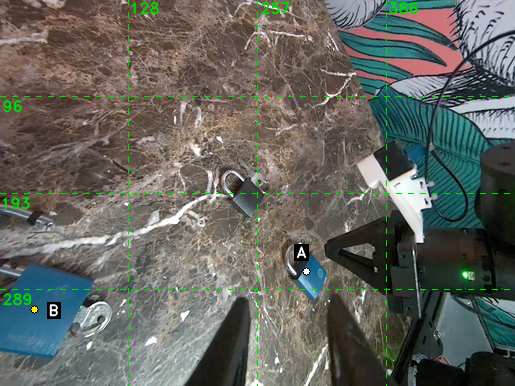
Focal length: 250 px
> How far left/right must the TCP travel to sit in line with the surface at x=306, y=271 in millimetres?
28 mm right
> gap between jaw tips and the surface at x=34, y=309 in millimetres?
About 170 mm
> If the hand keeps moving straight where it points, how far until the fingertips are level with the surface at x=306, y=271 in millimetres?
About 152 mm
